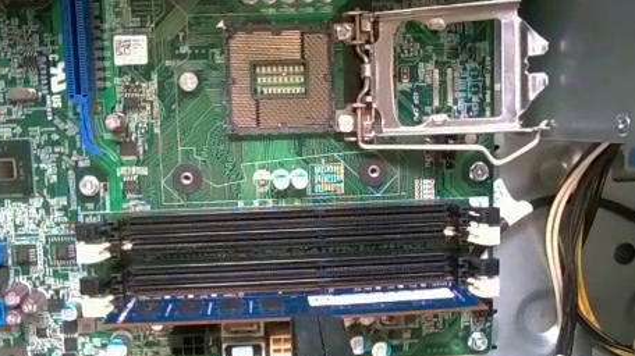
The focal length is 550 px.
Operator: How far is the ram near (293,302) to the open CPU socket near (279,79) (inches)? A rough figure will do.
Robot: 3 in
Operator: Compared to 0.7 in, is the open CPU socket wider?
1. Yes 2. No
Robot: 1. Yes
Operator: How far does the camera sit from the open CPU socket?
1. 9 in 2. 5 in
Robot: 1. 9 in
